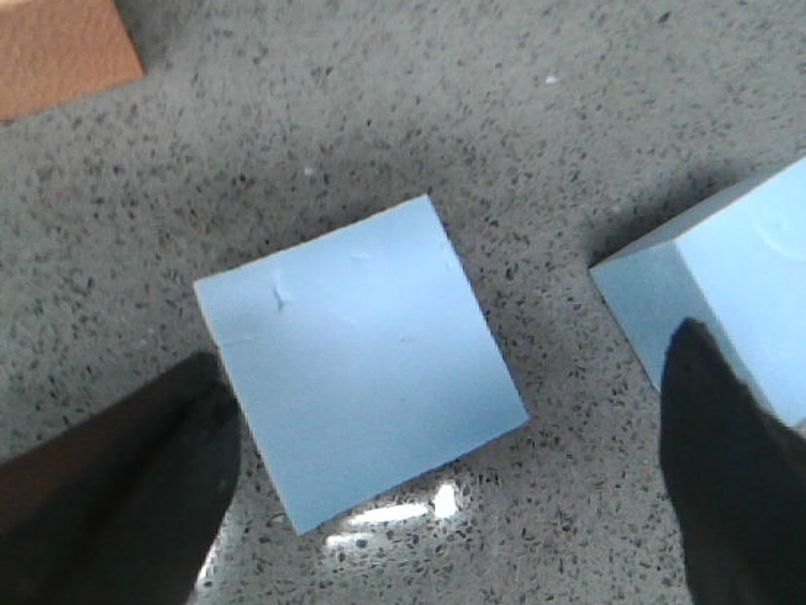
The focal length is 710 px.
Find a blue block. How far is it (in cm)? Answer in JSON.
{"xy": [361, 358], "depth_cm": 16.4}
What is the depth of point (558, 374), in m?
0.235
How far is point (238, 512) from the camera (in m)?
0.206
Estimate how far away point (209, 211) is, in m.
0.217
